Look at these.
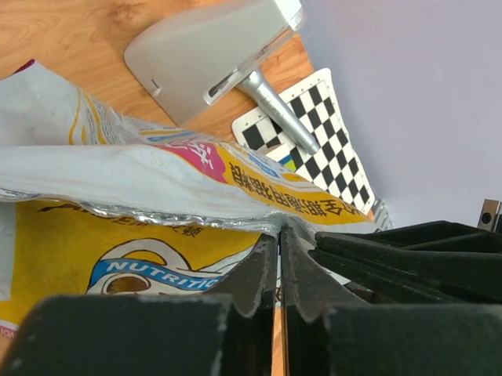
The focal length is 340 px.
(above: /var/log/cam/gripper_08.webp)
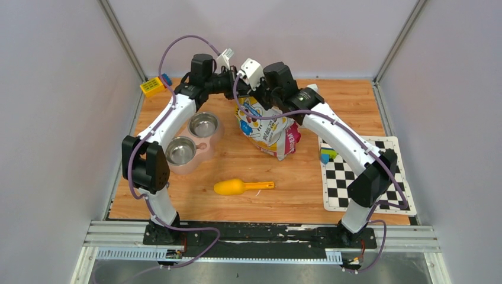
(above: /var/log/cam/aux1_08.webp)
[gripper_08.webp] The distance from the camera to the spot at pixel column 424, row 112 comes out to 67 centimeters.
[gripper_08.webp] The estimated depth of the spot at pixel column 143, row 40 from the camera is 38 centimeters.
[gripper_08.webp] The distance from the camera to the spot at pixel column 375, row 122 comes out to 74 centimeters.
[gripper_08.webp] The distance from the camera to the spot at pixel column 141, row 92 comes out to 41 centimeters.
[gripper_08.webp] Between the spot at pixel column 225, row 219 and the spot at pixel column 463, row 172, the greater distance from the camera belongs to the spot at pixel column 463, row 172.
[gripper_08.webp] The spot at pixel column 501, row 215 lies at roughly 16 centimeters from the camera.
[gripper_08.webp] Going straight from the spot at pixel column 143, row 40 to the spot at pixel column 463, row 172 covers 67 centimeters.
